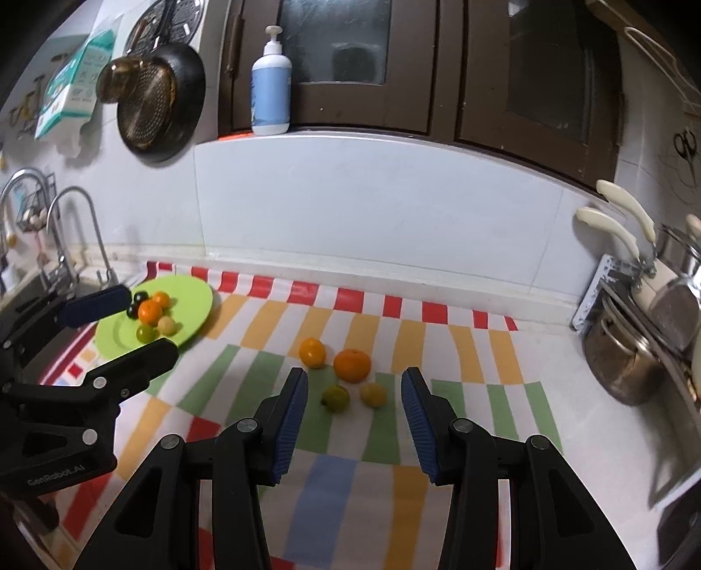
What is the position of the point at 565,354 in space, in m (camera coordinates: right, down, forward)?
(0.356, 0.088, 0.348)

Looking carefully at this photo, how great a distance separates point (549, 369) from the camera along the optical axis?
0.317 metres

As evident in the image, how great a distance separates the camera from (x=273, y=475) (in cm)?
6.0

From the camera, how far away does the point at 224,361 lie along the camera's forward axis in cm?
30.2

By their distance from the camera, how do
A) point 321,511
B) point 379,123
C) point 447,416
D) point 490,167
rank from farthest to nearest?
point 379,123 > point 490,167 > point 321,511 > point 447,416

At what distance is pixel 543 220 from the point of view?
333 millimetres

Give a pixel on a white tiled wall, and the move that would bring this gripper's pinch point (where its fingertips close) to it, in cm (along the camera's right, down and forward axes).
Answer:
(373, 206), offset (2.5, -17.1, 23.7)

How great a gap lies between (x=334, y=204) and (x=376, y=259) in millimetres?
107

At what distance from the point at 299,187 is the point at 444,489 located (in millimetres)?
408

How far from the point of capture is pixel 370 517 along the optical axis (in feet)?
0.565

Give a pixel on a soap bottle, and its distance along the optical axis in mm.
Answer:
[270,88], 281 mm

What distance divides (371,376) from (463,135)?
37.9cm

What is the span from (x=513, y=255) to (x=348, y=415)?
342 millimetres

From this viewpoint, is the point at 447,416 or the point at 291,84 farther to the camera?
the point at 291,84

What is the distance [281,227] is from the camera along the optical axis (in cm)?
40.1

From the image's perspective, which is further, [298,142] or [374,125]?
[374,125]

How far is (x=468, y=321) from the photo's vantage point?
1.299ft

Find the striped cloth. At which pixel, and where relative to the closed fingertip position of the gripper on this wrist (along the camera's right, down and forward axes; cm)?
[333,487], offset (-2.0, 12.5, 6.5)

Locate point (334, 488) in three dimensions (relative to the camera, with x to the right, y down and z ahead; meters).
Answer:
(-0.018, 0.162, 0.194)

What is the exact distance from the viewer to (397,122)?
0.347 m

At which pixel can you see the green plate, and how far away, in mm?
(193, 303), 373 mm
